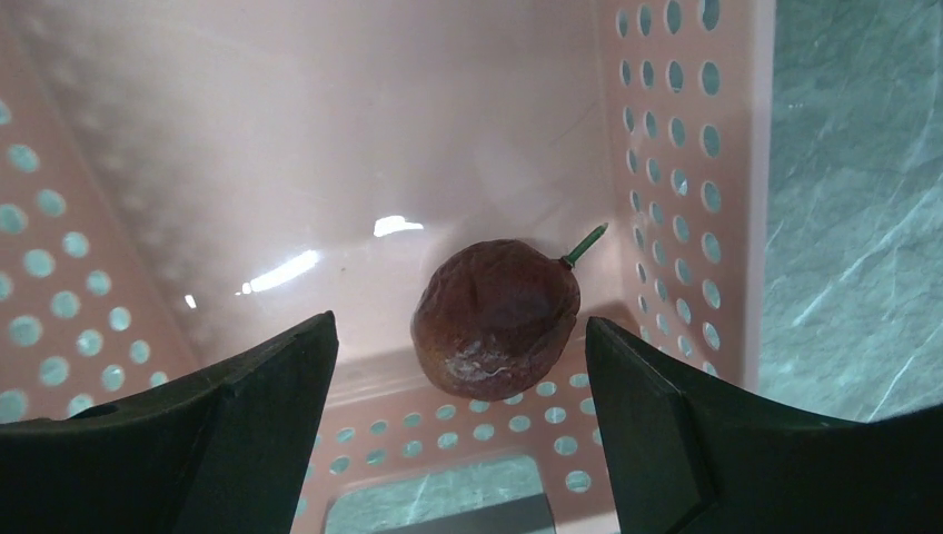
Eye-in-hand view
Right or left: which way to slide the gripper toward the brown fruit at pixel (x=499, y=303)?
right

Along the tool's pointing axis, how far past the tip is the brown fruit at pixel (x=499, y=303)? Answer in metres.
0.011

